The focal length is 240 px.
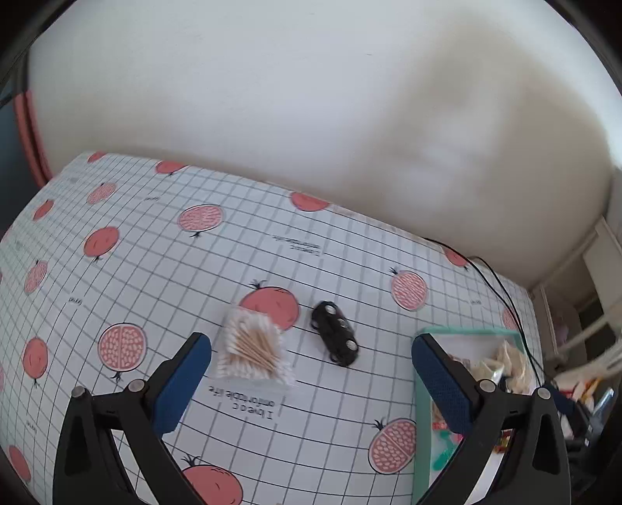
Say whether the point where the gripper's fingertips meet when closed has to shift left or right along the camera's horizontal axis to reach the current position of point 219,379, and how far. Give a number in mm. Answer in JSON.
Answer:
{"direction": "left", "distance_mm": 92}

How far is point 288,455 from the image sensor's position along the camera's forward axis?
179 millimetres

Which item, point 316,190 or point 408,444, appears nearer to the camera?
point 408,444

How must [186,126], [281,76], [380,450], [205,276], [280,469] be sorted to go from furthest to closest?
[186,126] → [281,76] → [205,276] → [380,450] → [280,469]

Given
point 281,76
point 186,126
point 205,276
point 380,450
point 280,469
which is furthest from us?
point 186,126

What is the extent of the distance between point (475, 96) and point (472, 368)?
407mm

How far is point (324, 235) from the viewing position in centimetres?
35.3

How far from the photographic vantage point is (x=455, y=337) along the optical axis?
278 mm

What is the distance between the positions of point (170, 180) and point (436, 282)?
1.631 ft

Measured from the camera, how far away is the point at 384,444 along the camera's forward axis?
0.197m

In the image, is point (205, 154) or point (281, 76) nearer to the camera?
point (281, 76)

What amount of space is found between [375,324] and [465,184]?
31.8 cm

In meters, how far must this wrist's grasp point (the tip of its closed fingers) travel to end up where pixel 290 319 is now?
0.141

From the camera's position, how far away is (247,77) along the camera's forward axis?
0.311 meters

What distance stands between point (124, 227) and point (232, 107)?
28.8 cm

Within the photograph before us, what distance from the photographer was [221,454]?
0.166 metres

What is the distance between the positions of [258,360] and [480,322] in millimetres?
350

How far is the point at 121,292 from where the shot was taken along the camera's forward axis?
0.235 metres

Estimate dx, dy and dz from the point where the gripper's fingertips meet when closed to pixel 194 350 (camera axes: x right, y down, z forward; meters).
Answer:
(-0.050, 0.001, -0.041)

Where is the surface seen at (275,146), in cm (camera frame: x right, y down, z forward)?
(-6.6, -23.1, 41.1)

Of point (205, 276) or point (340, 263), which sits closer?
point (205, 276)

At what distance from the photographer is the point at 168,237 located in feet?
0.976

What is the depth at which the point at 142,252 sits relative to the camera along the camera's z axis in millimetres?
274

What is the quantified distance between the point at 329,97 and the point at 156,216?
1.108 feet

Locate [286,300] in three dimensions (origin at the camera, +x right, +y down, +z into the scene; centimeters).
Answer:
(-2.8, 3.9, 28.1)

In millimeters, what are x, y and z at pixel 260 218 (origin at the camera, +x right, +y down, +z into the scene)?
(-75, -74, 351)

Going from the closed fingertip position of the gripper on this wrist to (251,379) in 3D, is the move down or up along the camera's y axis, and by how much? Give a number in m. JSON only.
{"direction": "down", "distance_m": 0.070}
